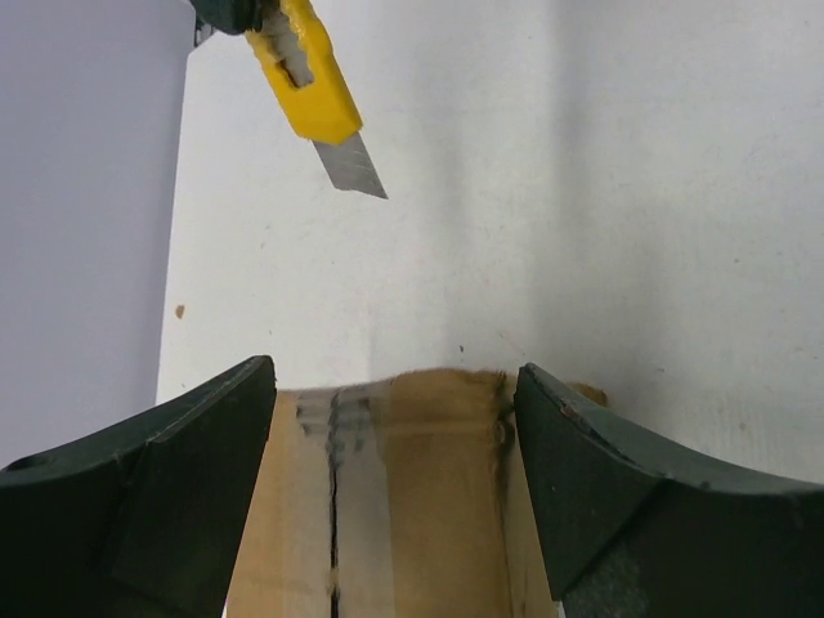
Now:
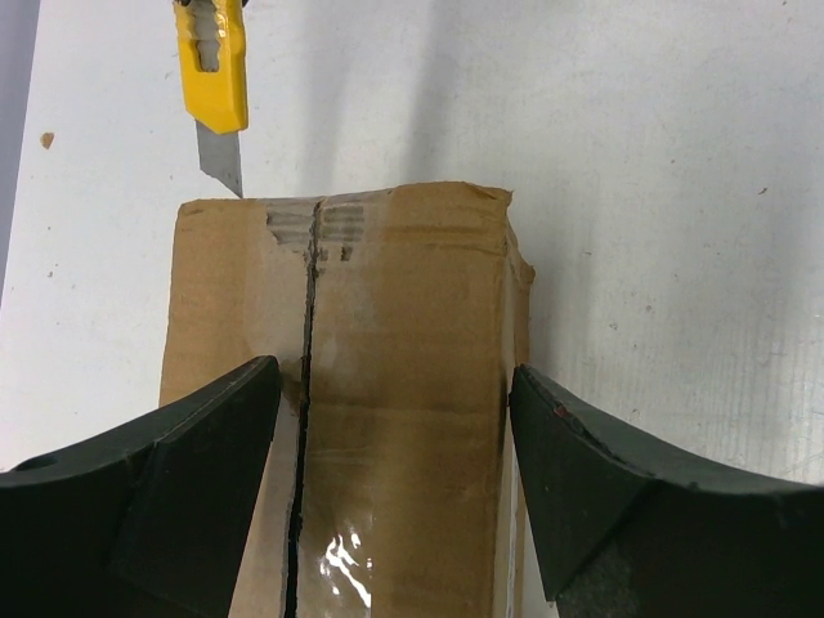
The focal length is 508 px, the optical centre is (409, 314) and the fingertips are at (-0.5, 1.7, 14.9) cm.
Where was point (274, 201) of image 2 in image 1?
[305, 393]
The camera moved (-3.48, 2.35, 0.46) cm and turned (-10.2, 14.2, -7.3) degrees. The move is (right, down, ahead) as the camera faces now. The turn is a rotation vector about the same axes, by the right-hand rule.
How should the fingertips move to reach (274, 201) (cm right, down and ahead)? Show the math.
Match in image 1: (305, 393)
Lens distortion: small
Without the rotation = (305, 393) rotated by (10.2, -14.2, 7.3) degrees = (161, 281)
Shift in x = 161 − 274 = -113 px
Pixels from centre = 161 − 409 = -248 px
Depth = (focal length × move right − pixels from centre × move ahead) ÷ shift = (508 × (-3.48) − (-248) × 0.46) ÷ (-113) = (-1767.84 − (-114.08)) ÷ (-113) = -1653.76 ÷ (-113) = 14.6 cm
Right of the camera = (x − centre x) × depth ÷ focal length = (274 − 409) × 14.6 ÷ 508 = -3.9 cm
Down from the camera = (y − centre y) × depth ÷ focal length = (201 − 314) × 14.6 ÷ 508 = -3.2 cm
Offset = (right, down, depth) − fingertips = (-3.9, -3.2, 14.6) − (-0.5, 1.7, 14.9) = (-3.4, -4.9, -0.3) cm
If I closed now, would that point be between the fingertips? no
